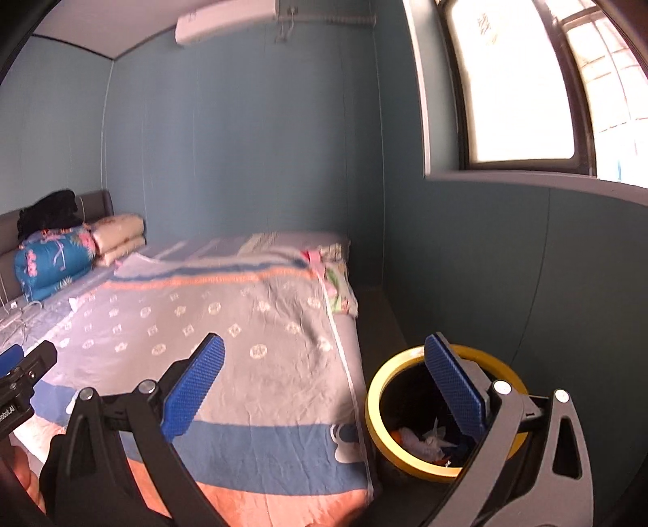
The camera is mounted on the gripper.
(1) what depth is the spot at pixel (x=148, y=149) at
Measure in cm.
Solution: Around 163.5 cm.
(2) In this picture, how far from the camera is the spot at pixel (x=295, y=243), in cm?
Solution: Around 155.4 cm.
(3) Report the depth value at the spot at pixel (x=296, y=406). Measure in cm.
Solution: Around 37.8 cm.
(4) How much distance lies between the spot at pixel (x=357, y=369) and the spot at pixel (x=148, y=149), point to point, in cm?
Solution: Around 235.8 cm.
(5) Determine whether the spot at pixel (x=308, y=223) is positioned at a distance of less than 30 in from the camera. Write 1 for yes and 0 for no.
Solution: 0
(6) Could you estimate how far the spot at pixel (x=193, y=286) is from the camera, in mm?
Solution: Around 861 mm.
